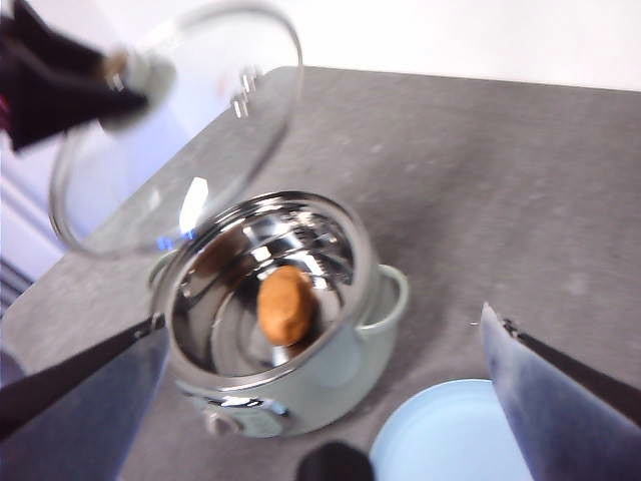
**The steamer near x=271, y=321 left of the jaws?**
Yes

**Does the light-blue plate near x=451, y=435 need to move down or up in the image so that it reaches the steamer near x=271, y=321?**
up

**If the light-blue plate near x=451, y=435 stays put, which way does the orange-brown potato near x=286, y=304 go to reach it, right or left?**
right

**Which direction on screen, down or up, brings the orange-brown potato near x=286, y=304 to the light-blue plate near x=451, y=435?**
down

